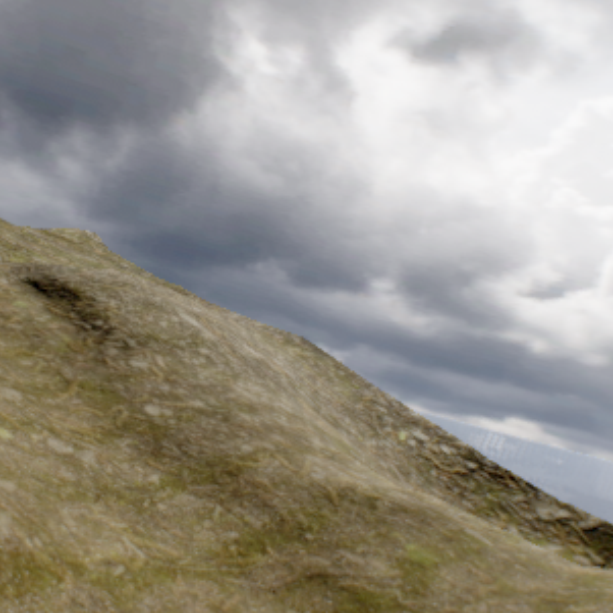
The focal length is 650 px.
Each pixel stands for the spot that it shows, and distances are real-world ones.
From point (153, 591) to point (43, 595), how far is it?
258 cm

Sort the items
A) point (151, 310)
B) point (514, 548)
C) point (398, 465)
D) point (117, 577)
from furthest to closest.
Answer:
point (398, 465) > point (151, 310) > point (514, 548) > point (117, 577)

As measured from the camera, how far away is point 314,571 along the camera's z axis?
1591cm

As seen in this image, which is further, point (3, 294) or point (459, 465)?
point (459, 465)

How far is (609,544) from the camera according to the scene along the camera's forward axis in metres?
37.7

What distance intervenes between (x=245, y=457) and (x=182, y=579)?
677cm

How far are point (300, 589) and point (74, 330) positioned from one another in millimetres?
15826

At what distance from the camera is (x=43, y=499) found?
13.8 meters

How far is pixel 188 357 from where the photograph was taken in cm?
2826

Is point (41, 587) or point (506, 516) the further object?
point (506, 516)

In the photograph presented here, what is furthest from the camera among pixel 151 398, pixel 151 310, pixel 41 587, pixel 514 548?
pixel 151 310

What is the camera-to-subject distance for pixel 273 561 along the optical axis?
52.7 feet

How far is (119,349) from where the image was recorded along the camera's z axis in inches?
1024

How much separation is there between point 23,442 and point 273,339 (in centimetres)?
3215

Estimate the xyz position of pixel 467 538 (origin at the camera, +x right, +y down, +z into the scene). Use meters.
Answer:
(4.16, 6.28, 19.14)

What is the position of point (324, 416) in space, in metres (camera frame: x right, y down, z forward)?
(0.67, 5.72, 35.17)

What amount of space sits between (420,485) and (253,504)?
20457 millimetres

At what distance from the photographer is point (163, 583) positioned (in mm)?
13315

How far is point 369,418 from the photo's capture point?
138ft

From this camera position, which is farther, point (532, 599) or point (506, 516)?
point (506, 516)

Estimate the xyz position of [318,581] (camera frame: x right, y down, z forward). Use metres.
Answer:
(0.13, 6.28, 15.59)

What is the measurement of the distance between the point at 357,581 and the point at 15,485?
8100 millimetres

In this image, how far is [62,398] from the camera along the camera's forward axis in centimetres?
2084
